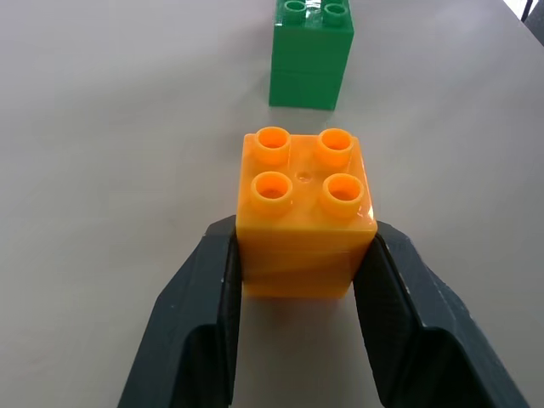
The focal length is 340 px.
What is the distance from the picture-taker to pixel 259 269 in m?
0.089

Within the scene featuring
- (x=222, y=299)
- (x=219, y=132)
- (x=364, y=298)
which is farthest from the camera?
(x=219, y=132)

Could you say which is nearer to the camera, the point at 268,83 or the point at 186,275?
the point at 186,275

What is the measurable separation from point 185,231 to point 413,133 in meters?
0.103

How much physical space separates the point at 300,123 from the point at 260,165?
0.069m

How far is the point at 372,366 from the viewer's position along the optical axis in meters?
0.079

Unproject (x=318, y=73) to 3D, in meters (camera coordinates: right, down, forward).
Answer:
(0.020, -0.056, 0.142)

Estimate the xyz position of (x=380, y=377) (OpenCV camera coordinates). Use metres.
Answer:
(0.024, 0.039, 0.074)

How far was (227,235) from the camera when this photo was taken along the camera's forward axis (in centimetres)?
7.9

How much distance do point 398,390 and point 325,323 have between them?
23mm

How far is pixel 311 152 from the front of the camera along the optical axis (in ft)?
0.298

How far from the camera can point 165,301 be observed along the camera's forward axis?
6.3 centimetres

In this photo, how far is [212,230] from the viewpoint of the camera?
0.269 ft

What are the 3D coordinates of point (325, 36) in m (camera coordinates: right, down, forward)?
(0.021, -0.065, 0.128)

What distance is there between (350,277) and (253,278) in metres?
0.027

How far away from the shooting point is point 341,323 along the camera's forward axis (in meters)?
0.086

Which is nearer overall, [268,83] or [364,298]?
[364,298]

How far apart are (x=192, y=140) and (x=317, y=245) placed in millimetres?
83

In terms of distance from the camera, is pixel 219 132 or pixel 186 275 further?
pixel 219 132

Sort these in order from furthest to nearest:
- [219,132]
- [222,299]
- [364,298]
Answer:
[219,132] → [364,298] → [222,299]

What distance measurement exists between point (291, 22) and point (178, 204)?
0.268 ft

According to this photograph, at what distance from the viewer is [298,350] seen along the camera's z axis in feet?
0.269

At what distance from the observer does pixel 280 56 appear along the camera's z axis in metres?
0.137
